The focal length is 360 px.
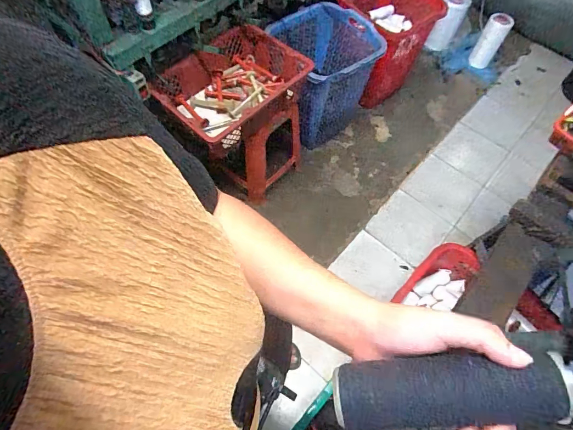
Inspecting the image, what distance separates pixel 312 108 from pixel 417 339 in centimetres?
133.8

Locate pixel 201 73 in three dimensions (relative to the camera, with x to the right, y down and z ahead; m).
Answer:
(-0.284, -0.476, 1.218)

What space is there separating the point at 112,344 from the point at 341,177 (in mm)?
1551

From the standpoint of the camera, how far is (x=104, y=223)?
213 mm

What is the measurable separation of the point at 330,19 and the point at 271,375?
1441 millimetres

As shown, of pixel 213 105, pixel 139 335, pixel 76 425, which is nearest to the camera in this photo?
pixel 76 425

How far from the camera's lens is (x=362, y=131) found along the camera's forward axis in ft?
6.013

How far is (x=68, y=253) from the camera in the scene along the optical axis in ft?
0.642

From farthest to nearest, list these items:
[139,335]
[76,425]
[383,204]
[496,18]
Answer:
[496,18] → [383,204] → [139,335] → [76,425]

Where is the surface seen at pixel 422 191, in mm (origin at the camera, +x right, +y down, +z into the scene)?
(620, -107, 1659)

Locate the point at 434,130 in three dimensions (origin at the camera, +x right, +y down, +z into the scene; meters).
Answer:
(0.745, -0.427, 1.829)

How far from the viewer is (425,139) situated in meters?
1.809

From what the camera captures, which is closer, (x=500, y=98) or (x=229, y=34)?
(x=229, y=34)

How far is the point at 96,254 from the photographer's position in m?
0.207

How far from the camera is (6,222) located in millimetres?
173

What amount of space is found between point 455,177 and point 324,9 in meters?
0.947

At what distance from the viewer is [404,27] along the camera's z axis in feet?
5.352

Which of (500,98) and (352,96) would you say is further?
(500,98)

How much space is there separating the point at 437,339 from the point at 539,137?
6.214 ft

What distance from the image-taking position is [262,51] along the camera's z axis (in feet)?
4.163

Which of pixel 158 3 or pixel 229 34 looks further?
pixel 229 34

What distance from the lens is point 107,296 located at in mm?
210

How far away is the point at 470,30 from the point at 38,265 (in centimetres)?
242.1
